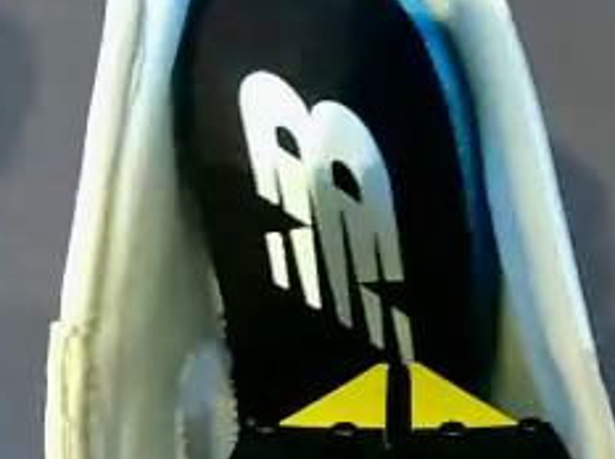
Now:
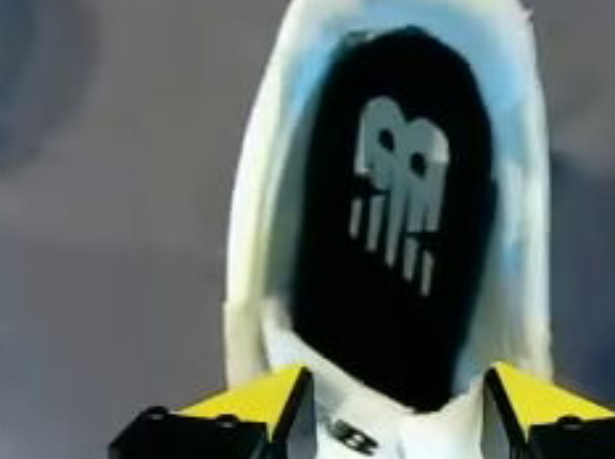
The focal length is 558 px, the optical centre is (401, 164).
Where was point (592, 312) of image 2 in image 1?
out of view
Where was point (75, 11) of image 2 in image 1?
[15, 49]
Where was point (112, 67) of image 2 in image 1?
[49, 103]
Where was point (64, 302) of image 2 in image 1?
[10, 371]
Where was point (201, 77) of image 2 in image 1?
hidden
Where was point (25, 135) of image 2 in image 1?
out of view
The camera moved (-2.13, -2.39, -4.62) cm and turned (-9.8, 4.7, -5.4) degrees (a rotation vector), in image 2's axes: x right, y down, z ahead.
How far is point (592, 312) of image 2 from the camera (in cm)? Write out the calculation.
In image 1: out of view, so can't triangulate
Depth by eye ≈ 21.8 cm
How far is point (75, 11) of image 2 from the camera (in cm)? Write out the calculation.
In image 1: (15, 49)
Lens distortion: too large to triangulate
Depth by eye ≈ 20.0 cm
